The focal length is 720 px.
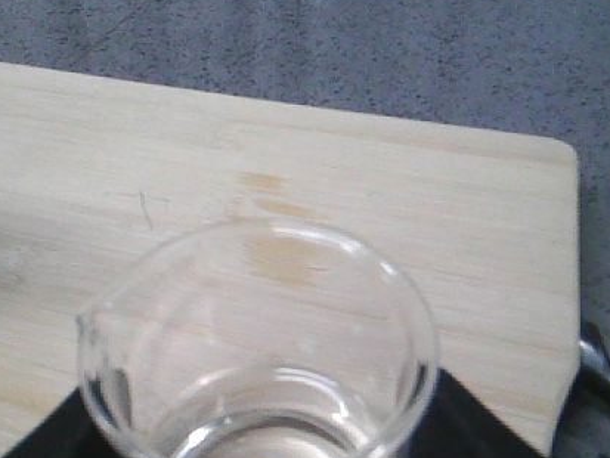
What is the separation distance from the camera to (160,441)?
0.120 m

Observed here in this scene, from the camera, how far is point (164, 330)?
0.375 ft

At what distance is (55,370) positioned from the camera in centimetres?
17.0

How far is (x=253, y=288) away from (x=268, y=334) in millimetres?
11

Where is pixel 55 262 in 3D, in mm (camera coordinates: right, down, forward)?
(-70, 9, 200)

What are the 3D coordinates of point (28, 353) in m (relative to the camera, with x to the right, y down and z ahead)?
(-0.067, 0.030, 0.174)

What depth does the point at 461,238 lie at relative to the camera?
0.208m

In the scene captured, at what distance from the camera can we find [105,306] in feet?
0.349

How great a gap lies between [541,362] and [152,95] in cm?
17.3

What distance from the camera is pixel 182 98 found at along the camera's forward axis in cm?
27.3

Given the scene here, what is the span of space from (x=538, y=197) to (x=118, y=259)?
0.413 feet

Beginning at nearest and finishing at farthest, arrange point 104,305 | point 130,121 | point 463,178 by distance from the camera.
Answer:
point 104,305 < point 463,178 < point 130,121

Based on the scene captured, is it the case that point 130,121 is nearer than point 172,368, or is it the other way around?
point 172,368

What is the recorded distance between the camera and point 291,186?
228 millimetres

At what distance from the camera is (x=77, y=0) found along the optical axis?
39.3 centimetres

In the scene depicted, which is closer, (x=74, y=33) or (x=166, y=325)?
(x=166, y=325)

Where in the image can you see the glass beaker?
(257,402)
